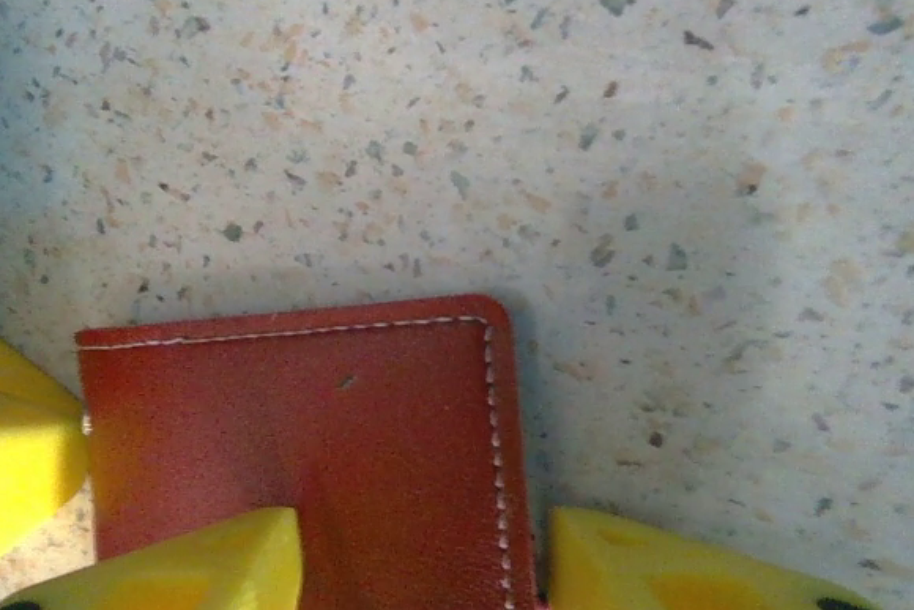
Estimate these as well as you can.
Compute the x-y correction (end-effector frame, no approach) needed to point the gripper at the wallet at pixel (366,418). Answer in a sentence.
In the wrist camera view, aligning the jaws with the wallet at pixel (366,418) takes a move of 0.8 centimeters left and 1.6 centimeters up.

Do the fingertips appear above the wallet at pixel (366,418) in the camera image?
No.

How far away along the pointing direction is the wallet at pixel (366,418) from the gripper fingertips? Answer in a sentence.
Ignoring sideways offset, the wallet at pixel (366,418) is ahead of the fingertips along the tool axis by 0.7 centimeters.

